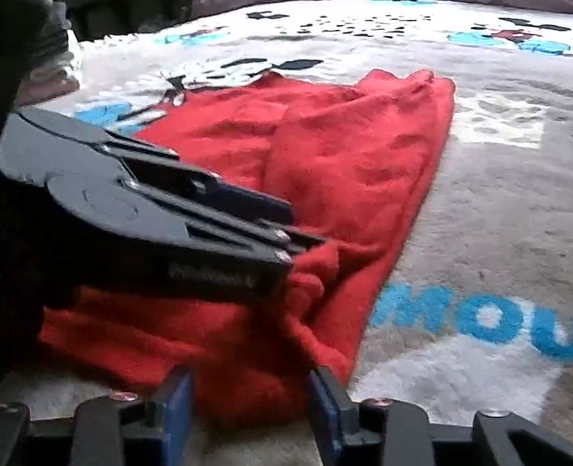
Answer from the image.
Which of the surface at (388, 383) and the surface at (433, 158) is the camera farther from? Format: JSON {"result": "surface at (433, 158)"}
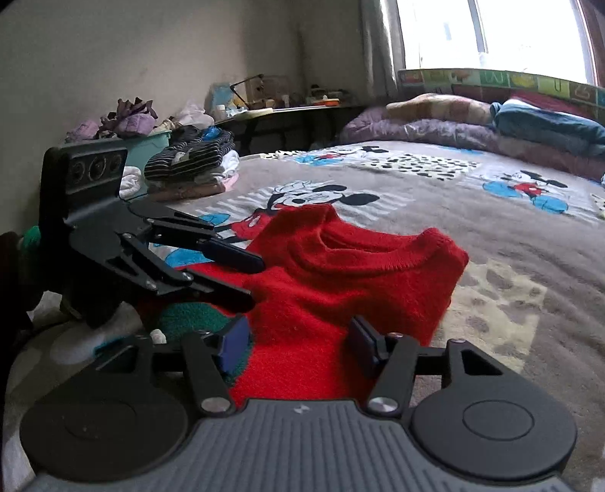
Which of the surface at (351, 69) and the surface at (271, 329) is the camera farther from? Format: JSON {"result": "surface at (351, 69)"}
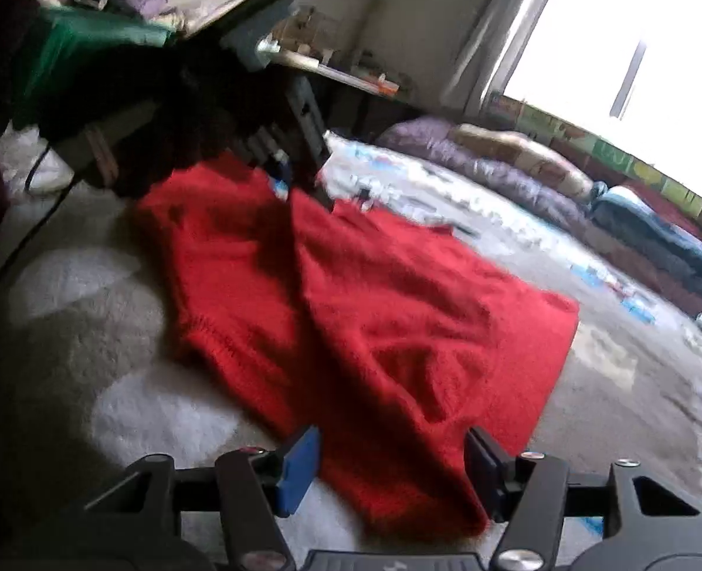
Which of the surface at (573, 548) and the surface at (531, 74) is the camera farther from? Format: JSON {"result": "surface at (531, 74)"}
